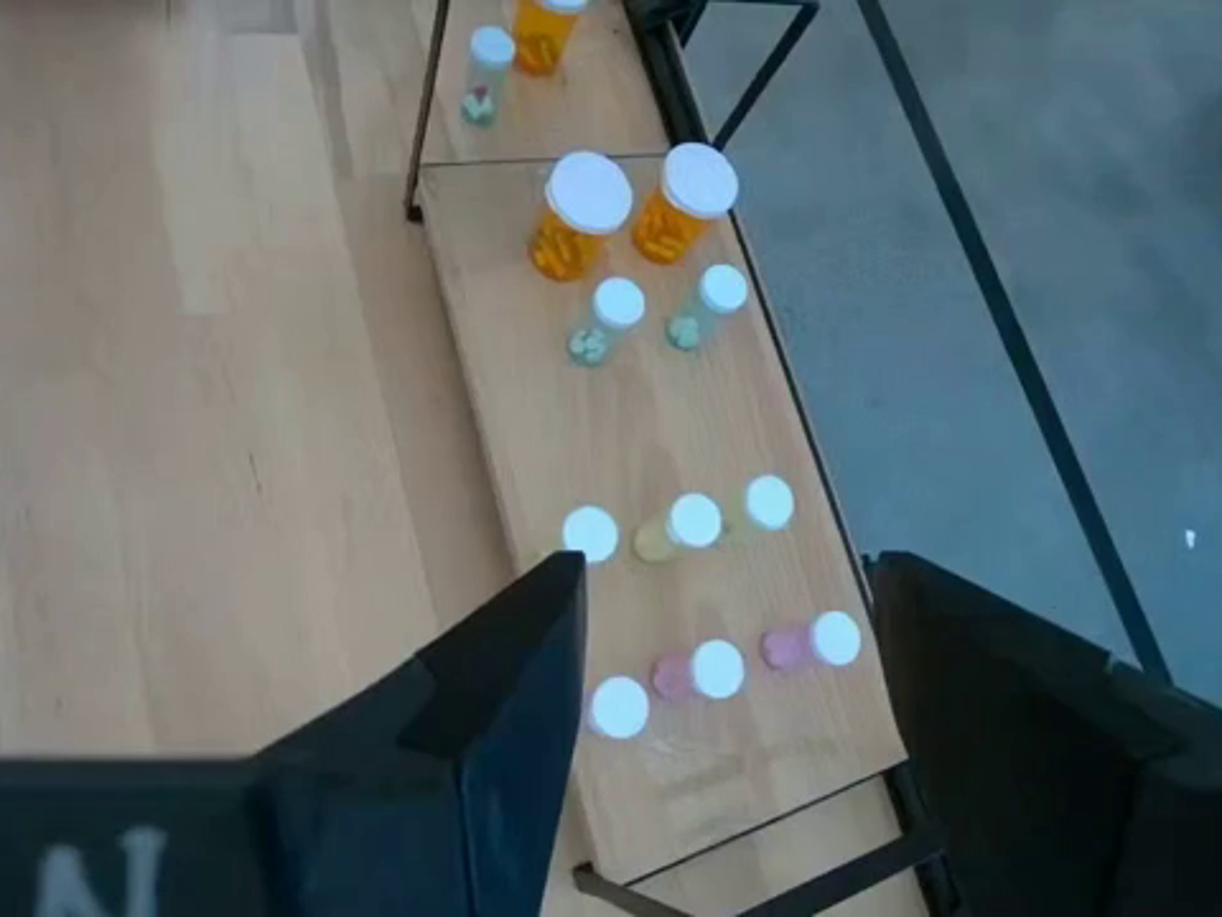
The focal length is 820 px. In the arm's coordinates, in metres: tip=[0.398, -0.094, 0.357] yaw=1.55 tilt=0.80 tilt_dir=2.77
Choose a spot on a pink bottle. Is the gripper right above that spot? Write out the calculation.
Pink bottle: pixel (823, 640)
Going straight down, the gripper lands at: (425, 726)
Error right in the image: about 0.178 m
Error up in the image: about 0.040 m
Image right, in the arm's axes = (cos(yaw), sin(yaw)) = (cos(1.55), sin(1.55)) = (0.021, 1.000)
Image up, in the arm's axes = (-sin(yaw), cos(yaw)) = (-1.000, 0.021)
Move = error right * image right + error up * image up = 0.178 * (0.021, 1.000) + 0.040 * (-1.000, 0.021) = (-0.036, 0.179) m
New position = tip + move = (0.398, -0.094) + (-0.036, 0.179) = (0.362, 0.085) m
Length of the move = sqrt((-0.036)^2 + 0.179^2) = 0.183 m
Lined up (within 0.02 m)? 0.183 >= 0.02, so no
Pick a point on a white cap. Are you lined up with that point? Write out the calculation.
White cap: pixel (589, 192)
Going straight down, the gripper lands at: (425, 726)
Error right in the image: about 0.047 m
Error up in the image: about 0.261 m
Image right, in the arm's axes = (cos(yaw), sin(yaw)) = (cos(1.55), sin(1.55)) = (0.021, 1.000)
Image up, in the arm's axes = (-sin(yaw), cos(yaw)) = (-1.000, 0.021)
Move = error right * image right + error up * image up = 0.047 * (0.021, 1.000) + 0.261 * (-1.000, 0.021) = (-0.260, 0.052) m
New position = tip + move = (0.398, -0.094) + (-0.260, 0.052) = (0.138, -0.042) m
Length of the move = sqrt((-0.260)^2 + 0.052^2) = 0.265 m
Lined up (within 0.02 m)? 0.265 >= 0.02, so no
